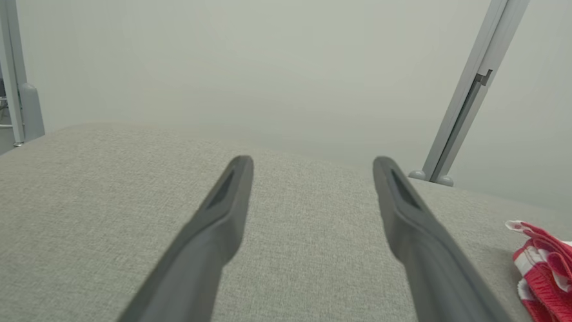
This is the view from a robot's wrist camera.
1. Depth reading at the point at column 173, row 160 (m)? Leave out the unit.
0.390
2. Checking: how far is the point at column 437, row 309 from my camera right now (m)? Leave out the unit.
0.061
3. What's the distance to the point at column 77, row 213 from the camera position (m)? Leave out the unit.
0.290
